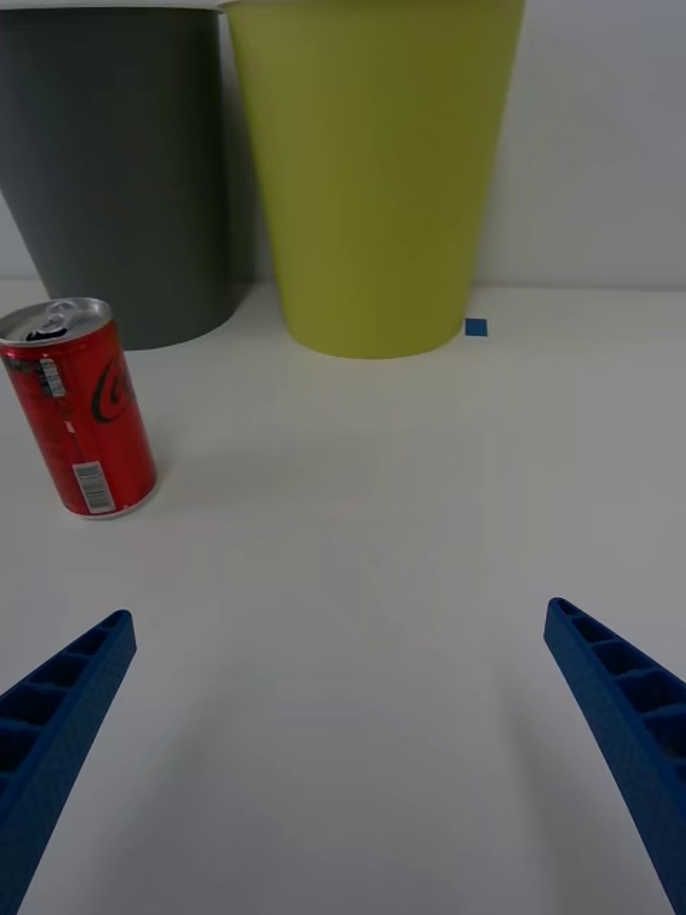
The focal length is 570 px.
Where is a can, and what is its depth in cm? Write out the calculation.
Pixel: (79, 408)
Endpoints: (46, 302), (109, 516)
Apparent span = √((109 - 46)² + (516 - 302)²) = 223 px
True span ≈ 11.0 cm
Depth = focal length · true span / apparent span = 570 · 11.0 / 223 = 28.1 cm
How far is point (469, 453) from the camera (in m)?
0.34
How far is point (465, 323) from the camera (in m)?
0.49
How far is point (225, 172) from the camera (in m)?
0.46
